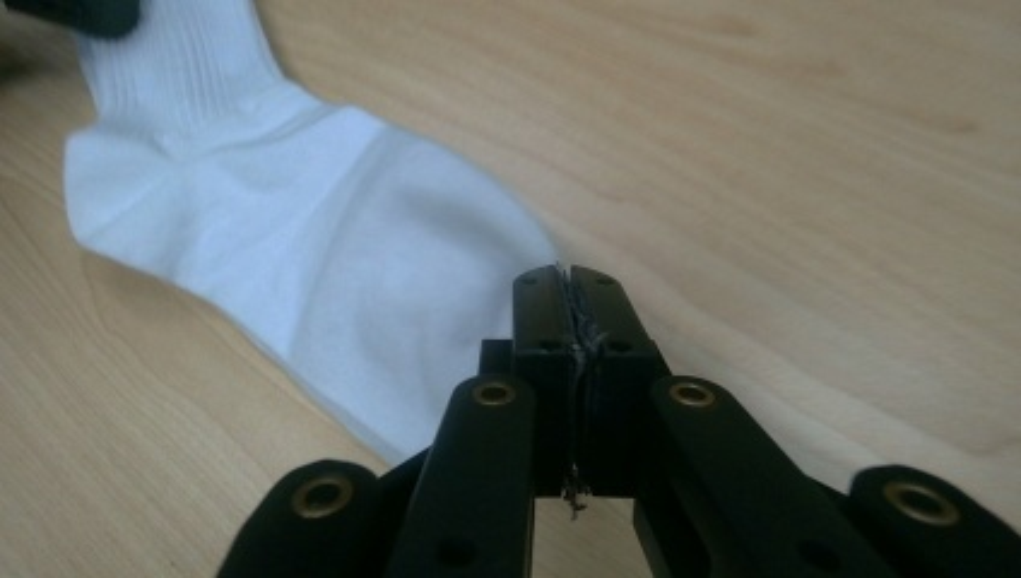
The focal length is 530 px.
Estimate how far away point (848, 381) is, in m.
0.159
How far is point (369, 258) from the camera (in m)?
0.175
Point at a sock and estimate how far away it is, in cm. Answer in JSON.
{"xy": [254, 191], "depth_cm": 19.0}
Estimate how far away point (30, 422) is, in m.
0.170
